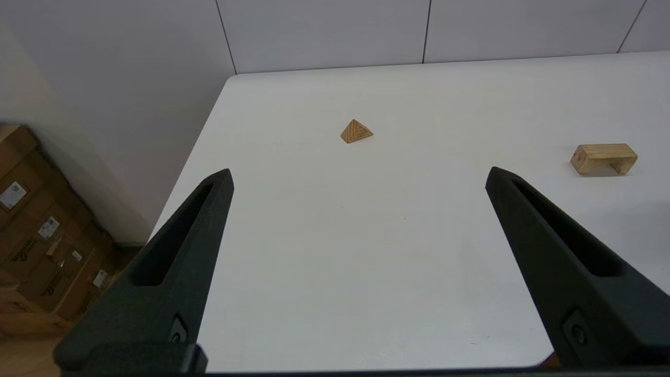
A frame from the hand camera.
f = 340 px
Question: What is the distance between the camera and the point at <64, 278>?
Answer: 39.8 in

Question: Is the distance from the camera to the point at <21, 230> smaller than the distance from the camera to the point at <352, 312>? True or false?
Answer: false

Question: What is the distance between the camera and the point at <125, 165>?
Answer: 36.1 in

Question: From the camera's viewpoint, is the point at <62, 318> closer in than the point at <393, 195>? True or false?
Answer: false

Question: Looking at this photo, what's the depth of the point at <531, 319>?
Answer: 12.5 in

